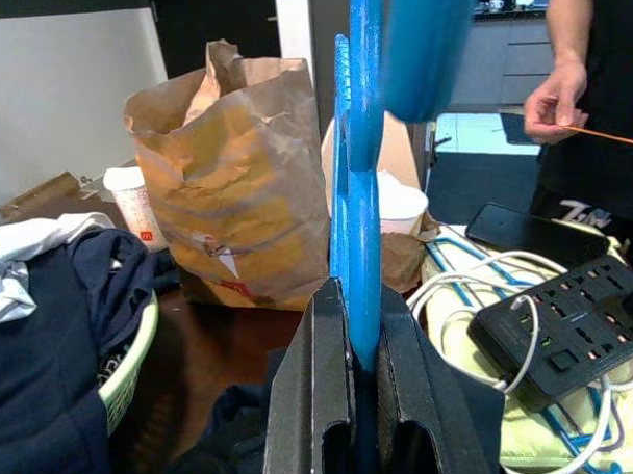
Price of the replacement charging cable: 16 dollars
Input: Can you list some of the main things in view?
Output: Bag, cup, power strip, phone, cables, clothes
Input: Say the depth of the point at <133, 326>.
Output: Roughly 37.6cm
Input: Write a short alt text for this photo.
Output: A gripper holds a bright blue object above a cluttered surface, with a person standing off to the right.
Input: Which sits closer to the camera, the point at <131, 217> or the black power strip near <568, 326>, in this frame?
Output: The black power strip near <568, 326>
Input: If you stretched a string from the point at <134, 320> straight to the black power strip near <568, 326>, how long would it be?
Output: Roughly 38.9cm
Input: Tell me if the point at <174, 147> is farther away than the point at <279, 386>.
Output: Yep
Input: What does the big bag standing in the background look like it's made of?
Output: It looks like it's made of brown paper.
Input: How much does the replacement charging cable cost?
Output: 16 dollars
